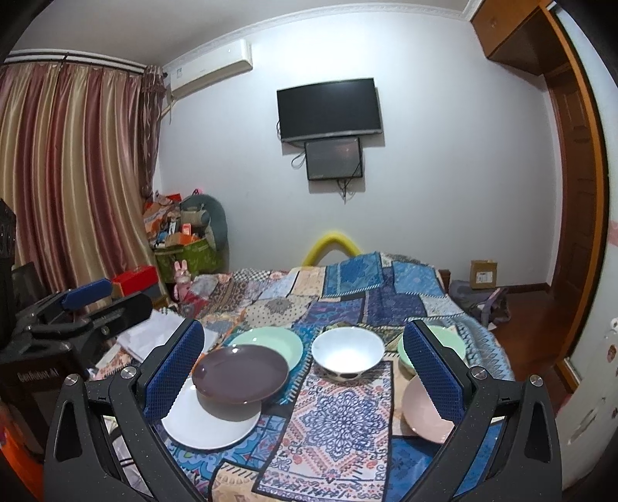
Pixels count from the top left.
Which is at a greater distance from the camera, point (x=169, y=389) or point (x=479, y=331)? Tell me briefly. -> That's point (x=479, y=331).
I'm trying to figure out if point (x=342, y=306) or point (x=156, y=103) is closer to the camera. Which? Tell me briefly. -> Point (x=342, y=306) is closer.
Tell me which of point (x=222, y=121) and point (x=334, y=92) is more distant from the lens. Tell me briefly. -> Point (x=222, y=121) is further away.
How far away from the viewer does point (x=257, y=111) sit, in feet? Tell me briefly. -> I'd estimate 5.4 feet.
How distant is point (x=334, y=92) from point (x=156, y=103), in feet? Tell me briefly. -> Straight line: 5.7 feet.
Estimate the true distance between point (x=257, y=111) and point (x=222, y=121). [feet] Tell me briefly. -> About 1.1 feet.
